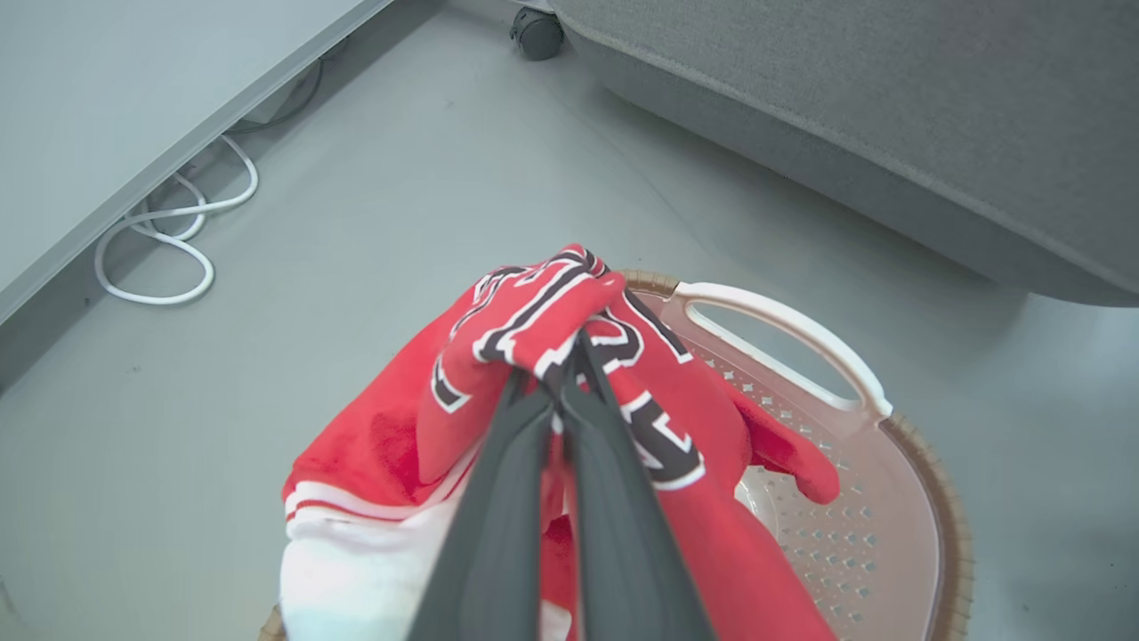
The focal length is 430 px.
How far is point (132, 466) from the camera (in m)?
0.346
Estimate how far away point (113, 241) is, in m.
0.443
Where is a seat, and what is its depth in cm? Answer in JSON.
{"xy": [889, 108], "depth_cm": 26.7}
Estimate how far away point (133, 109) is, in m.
0.363
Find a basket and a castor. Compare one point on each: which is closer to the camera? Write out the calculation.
Basket: pixel (943, 498), depth ≈ 17.8 cm
Castor: pixel (537, 31), depth ≈ 52.1 cm
Compare the depths: 17.8 < 52.1
Closer: basket
